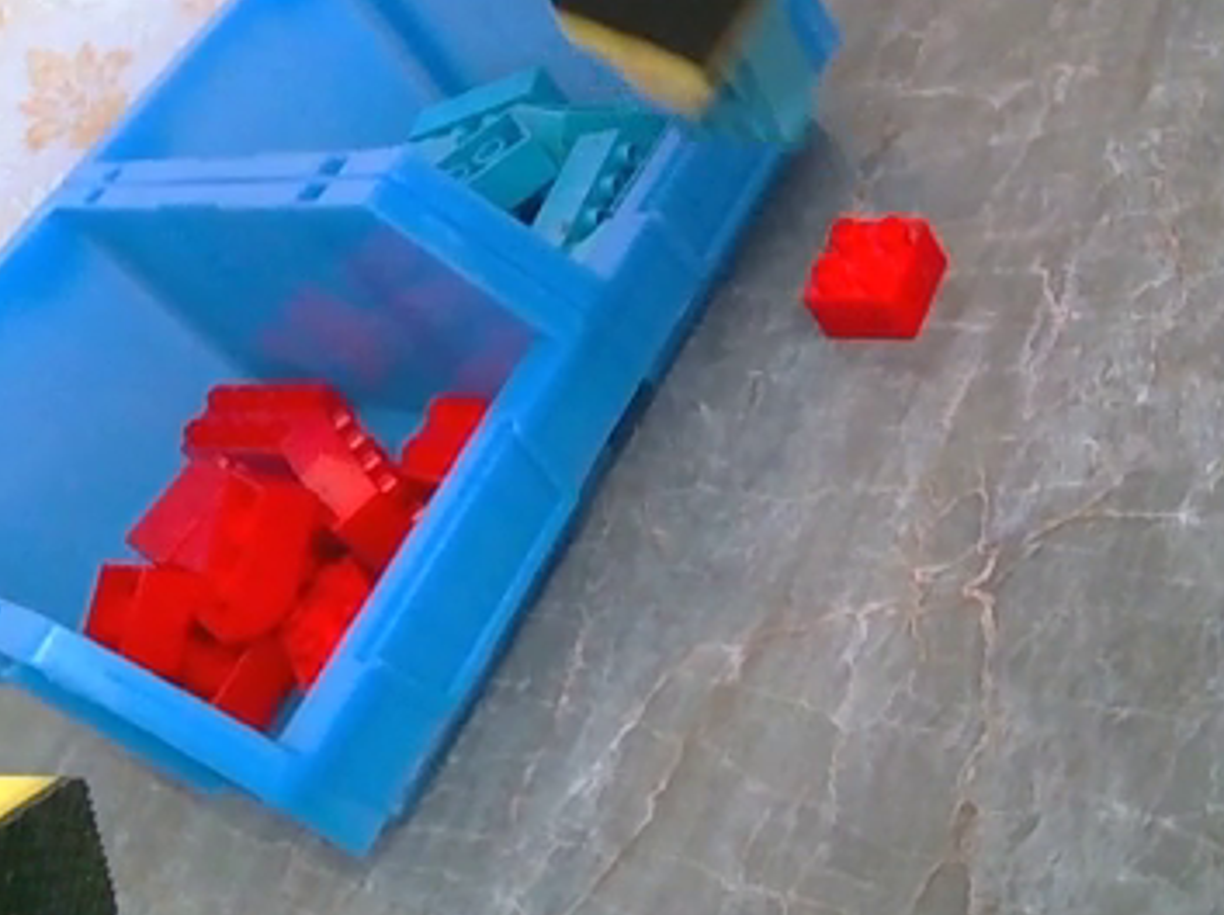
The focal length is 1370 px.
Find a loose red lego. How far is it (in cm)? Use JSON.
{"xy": [875, 275], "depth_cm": 40.1}
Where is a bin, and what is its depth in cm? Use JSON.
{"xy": [400, 649], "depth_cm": 34.9}
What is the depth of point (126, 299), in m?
0.502
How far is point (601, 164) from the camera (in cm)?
48.1
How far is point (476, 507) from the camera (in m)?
0.368
